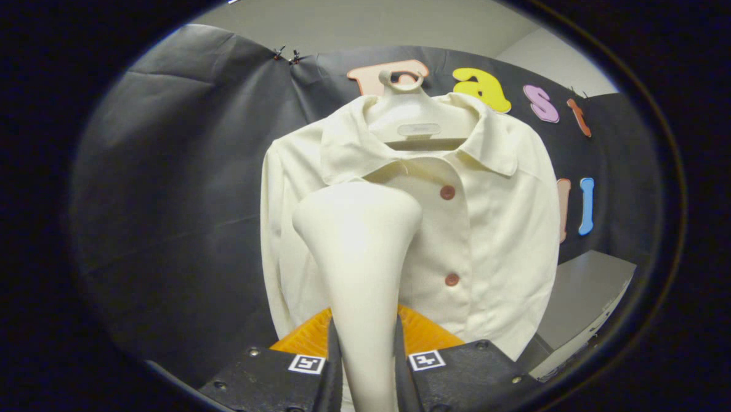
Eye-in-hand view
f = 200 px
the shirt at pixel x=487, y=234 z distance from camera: 7.1 inches.
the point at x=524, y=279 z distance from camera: 6.5 inches.
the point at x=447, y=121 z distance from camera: 7.9 inches.
